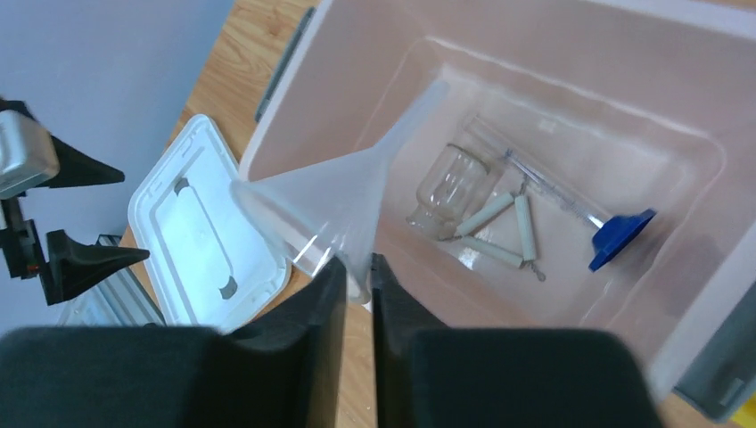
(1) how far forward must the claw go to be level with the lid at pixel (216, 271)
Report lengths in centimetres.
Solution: 18.3cm.
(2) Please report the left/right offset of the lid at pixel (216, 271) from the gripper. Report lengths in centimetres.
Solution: 20.3cm to the left.
